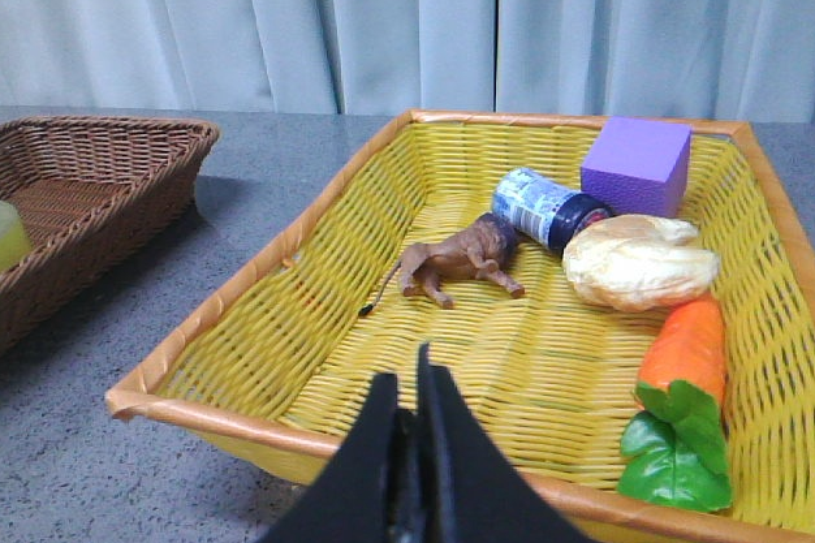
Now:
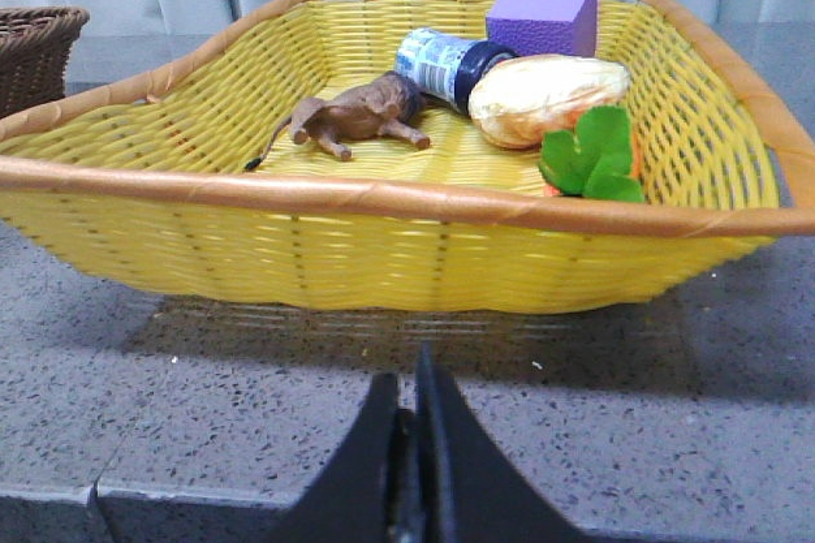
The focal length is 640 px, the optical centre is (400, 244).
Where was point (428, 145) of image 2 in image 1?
[523, 294]
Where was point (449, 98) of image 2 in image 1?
[543, 243]
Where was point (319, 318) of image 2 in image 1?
hidden
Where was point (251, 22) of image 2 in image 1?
[364, 157]
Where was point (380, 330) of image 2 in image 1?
hidden
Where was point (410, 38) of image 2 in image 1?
[508, 180]
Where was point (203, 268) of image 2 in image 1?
hidden
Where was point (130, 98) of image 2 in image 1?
[270, 267]
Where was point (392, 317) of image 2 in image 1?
hidden
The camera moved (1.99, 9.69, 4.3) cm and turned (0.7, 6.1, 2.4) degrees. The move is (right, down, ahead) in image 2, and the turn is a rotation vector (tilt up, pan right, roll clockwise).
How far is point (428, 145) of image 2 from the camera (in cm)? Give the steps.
Same point in image 1: (523, 294)
Lens distortion: small
With the camera's turn undone = (523, 294) rotated by (-0.7, -6.1, -2.4) degrees = (456, 297)
Shift in y = 297 - 145 = 152 px
Pixels from centre = 297 - 244 = 53 px
Depth = (focal length * move down - pixels from centre * move ahead) / shift = (640 * 9.69 - 53 * 4.3) / 152 = (6201.6 - 227.9) / 152 = 5973.7 / 152 = 39.3 cm
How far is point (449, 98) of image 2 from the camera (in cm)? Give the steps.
Same point in image 1: (543, 243)
Lens distortion: small
With the camera's turn undone = (543, 243) rotated by (-0.7, -6.1, -2.4) degrees = (473, 246)
Shift in y = 246 - 98 = 148 px
Pixels from centre = 246 - 244 = 2 px
Depth = (focal length * move down - pixels from centre * move ahead) / shift = (640 * 9.69 - 2 * 4.3) / 148 = (6201.6 - 8.6) / 148 = 6193 / 148 = 41.8 cm
